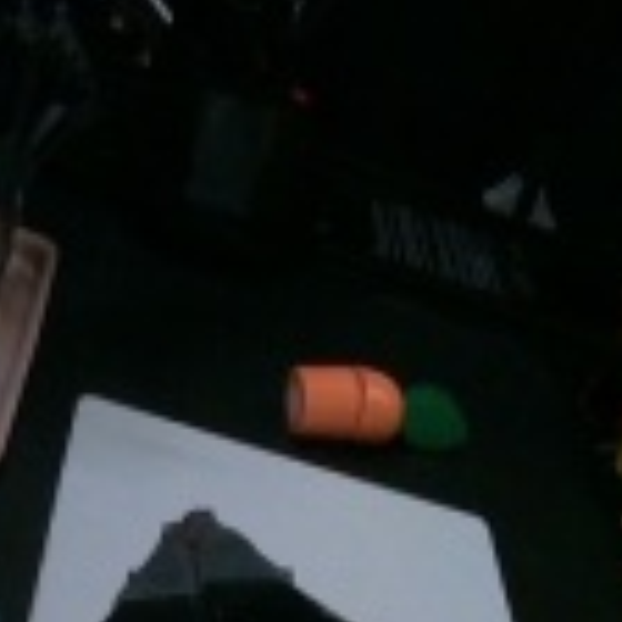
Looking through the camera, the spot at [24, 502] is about 454 mm away.
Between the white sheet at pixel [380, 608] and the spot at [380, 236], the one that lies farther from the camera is the spot at [380, 236].
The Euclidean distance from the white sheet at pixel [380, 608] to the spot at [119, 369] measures 202 mm.
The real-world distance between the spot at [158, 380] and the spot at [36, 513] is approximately 132 mm.
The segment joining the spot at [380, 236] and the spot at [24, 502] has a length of 461 mm.
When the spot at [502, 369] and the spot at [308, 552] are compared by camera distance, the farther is the spot at [502, 369].
